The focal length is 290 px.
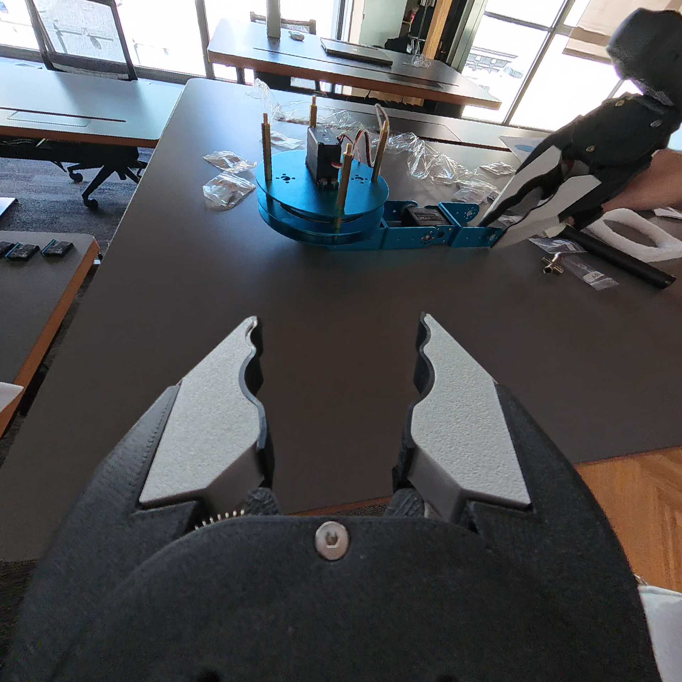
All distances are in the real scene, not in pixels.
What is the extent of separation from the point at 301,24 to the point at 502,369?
2.573m

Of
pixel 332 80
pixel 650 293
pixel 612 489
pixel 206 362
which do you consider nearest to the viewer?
pixel 206 362

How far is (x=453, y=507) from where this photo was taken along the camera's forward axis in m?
0.064

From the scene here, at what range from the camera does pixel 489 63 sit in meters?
3.019

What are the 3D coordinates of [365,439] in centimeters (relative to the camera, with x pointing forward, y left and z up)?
(18.0, -1.6, -6.2)

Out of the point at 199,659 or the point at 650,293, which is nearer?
the point at 199,659

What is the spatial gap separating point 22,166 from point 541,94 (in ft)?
16.341

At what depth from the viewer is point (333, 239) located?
0.246 m

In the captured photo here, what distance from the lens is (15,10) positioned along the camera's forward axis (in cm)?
222.0

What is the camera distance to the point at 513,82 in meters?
3.176

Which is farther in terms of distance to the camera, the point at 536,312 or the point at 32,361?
the point at 32,361

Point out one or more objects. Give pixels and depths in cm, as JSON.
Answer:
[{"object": "blue bracket", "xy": [476, 236], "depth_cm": 32.5}, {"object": "dark table", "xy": [184, 295], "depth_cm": 22.6}]

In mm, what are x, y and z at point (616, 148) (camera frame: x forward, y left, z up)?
(261, -251, 175)

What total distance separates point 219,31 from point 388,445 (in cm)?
177.1

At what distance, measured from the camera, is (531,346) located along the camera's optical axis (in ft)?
0.837

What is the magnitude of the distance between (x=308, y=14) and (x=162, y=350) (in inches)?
144.99

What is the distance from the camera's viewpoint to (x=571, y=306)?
0.987 ft

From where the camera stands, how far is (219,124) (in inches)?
17.09
